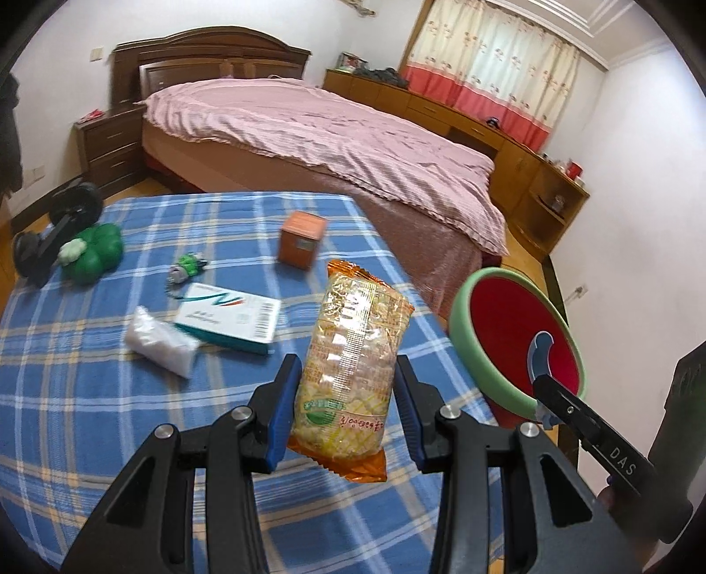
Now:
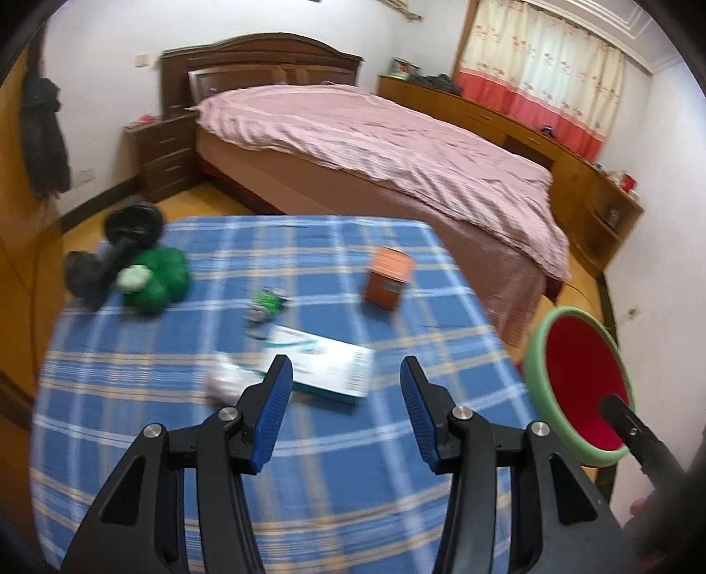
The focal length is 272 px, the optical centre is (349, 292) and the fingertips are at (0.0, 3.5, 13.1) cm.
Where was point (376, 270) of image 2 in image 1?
[287, 229]
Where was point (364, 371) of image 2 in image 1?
[271, 319]
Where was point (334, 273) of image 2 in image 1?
[254, 239]
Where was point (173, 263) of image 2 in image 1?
[108, 236]
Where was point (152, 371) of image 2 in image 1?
[85, 334]
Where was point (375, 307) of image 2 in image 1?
[290, 267]
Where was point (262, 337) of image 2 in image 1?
[181, 296]
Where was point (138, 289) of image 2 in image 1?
[74, 259]
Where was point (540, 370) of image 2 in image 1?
[467, 324]
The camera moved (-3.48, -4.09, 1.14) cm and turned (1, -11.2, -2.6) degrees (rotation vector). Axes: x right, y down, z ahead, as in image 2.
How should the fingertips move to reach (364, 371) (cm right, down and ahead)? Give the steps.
Match in image 1: (271, 319)
Lens distortion: small
Corrected for the turn = (271, 319) rotated by (-1, 11.2, 2.6) degrees = (325, 320)
Parallax in y = 320 - 371 = -51 px
Pixels from centre = 320 - 292 = 28 px
Depth = (focal length * move down - pixels from centre * move ahead) / parallax = (272 * (-4.09) - 28 * 1.14) / (-51) = (-1112.48 - 31.92) / (-51) = -1144.4 / (-51) = 22.4 cm
Right of the camera ~ 1.3 cm
Down from the camera ~ 6.7 cm
From the fingertips = (right, down, depth) - fingertips = (1.3, 6.7, 22.4) - (0.0, 3.5, 13.1) = (1.3, 3.2, 9.3) cm
Between the fingers? no
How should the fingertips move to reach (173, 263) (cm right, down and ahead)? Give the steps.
Match in image 1: (108, 236)
Lens distortion: too large to triangulate
Depth ~ 26.0 cm
Right of the camera ~ -20.0 cm
Down from the camera ~ -3.3 cm
From the fingertips = (right, down, depth) - fingertips = (-20.0, -3.3, 26.0) - (0.0, 3.5, 13.1) = (-20.0, -6.8, 12.9) cm
Between the fingers? no
